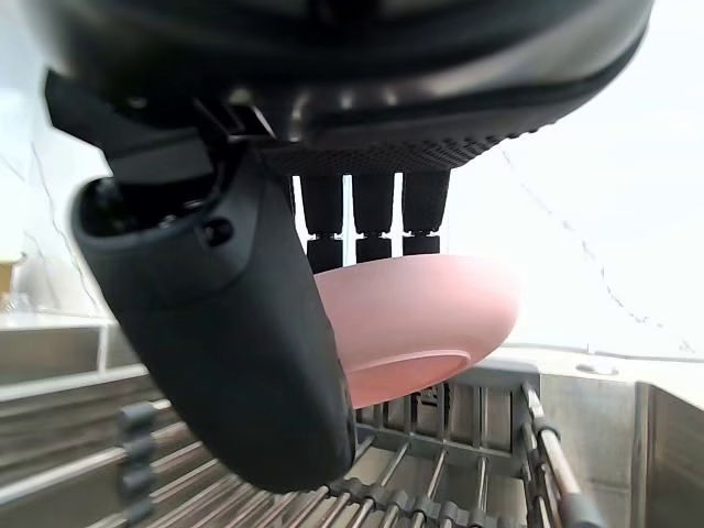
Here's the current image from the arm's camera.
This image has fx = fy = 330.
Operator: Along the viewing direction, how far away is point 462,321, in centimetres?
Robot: 10.6 centimetres
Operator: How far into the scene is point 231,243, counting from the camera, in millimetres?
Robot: 53 millimetres
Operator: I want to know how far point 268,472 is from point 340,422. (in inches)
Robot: 0.7 inches
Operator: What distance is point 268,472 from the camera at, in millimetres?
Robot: 70 millimetres
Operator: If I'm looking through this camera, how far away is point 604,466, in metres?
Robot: 0.220 metres
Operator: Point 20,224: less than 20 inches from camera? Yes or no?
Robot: no
